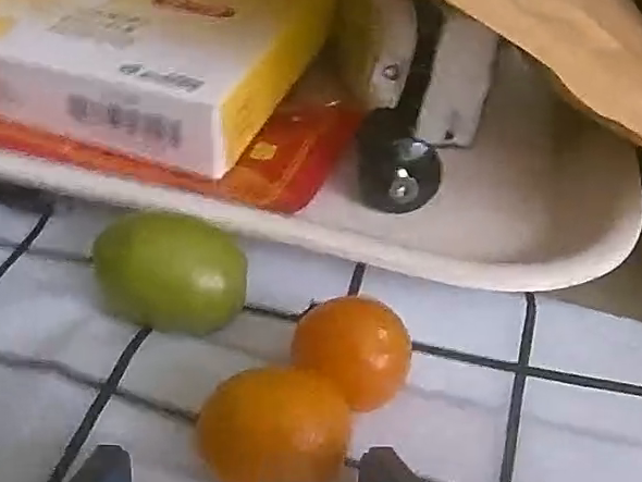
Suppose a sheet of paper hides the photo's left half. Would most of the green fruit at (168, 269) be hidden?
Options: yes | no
yes

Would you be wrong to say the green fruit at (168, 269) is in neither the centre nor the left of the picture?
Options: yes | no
yes

